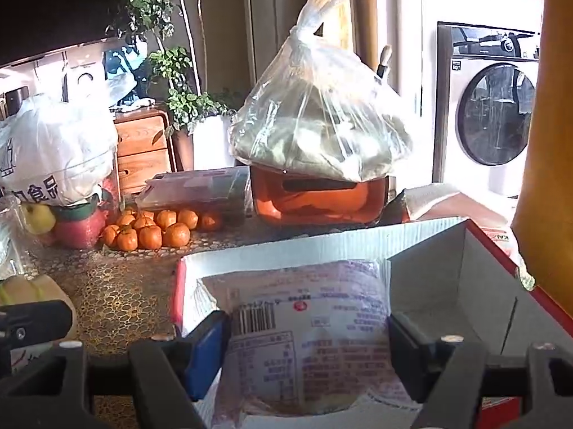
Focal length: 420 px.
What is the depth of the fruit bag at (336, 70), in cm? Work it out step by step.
True size ≈ 19.0 cm
Edges: (286, 39), (415, 120)
Apparent size = √((415 - 286)² + (120 - 39)²) = 152 px
Depth = focal length · true size / apparent size = 420 · 19.0 / 152 = 52.5 cm
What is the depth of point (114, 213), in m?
0.622
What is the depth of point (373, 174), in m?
0.499
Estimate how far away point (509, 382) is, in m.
0.080
